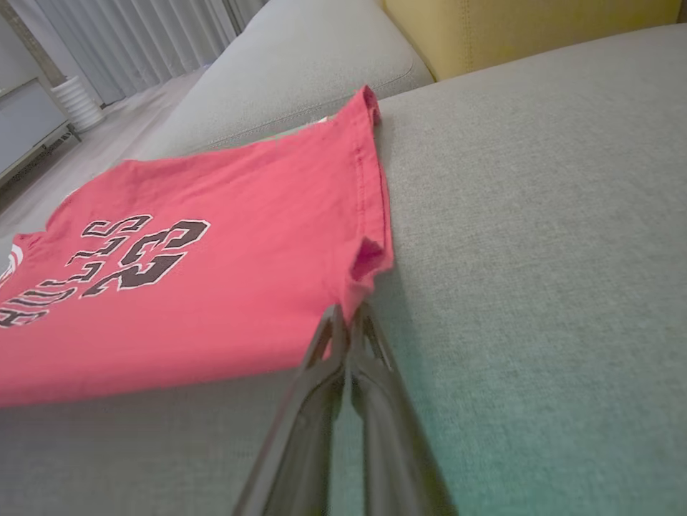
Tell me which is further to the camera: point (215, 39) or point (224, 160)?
point (215, 39)

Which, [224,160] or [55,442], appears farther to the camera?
[224,160]

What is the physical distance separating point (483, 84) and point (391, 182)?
0.574 feet

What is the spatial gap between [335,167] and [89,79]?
173.87 inches

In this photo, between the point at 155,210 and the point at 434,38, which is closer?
the point at 155,210

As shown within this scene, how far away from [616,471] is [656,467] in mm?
13

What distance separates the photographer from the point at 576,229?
0.18m

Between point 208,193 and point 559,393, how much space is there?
0.30 meters

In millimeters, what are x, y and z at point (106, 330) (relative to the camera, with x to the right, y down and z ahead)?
(-134, 41, 195)

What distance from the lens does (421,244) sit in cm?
20.4

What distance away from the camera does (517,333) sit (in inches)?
6.06

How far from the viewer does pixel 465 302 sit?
0.17 meters

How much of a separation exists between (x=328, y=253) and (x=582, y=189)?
0.15 meters

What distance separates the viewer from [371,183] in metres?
0.24

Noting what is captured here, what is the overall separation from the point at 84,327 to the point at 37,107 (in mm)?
3227

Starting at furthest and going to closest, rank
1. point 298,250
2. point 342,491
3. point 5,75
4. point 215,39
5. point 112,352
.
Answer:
point 215,39
point 5,75
point 298,250
point 112,352
point 342,491

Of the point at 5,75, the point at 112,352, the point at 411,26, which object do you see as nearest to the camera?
the point at 112,352

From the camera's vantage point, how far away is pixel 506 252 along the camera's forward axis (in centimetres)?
18.4

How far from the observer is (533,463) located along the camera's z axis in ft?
0.40

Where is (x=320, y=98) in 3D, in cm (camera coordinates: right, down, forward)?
(-3.6, -25.6, 59.0)

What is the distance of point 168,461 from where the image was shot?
162 millimetres

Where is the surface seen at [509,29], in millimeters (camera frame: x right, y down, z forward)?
(214, -295, 469)

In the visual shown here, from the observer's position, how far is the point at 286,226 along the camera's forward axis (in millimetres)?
239
